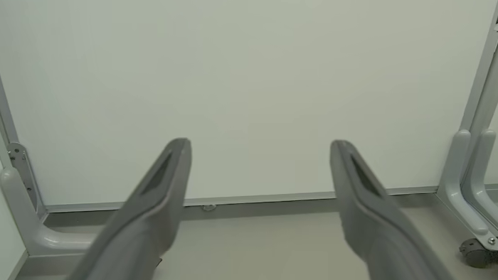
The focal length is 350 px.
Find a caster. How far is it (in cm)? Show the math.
Position in the image: (479, 255)
Opposite edges: (460, 245), (491, 262)
Apparent span = sqrt((491 - 460)^2 + (262 - 245)^2) = 35 px
Real span ≈ 7.0 cm
Depth = focal length * real span / apparent span = 350 * 7.0 / 35 = 70.0 cm
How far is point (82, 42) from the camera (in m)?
0.612
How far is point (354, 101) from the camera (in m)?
0.731
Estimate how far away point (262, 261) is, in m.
0.739
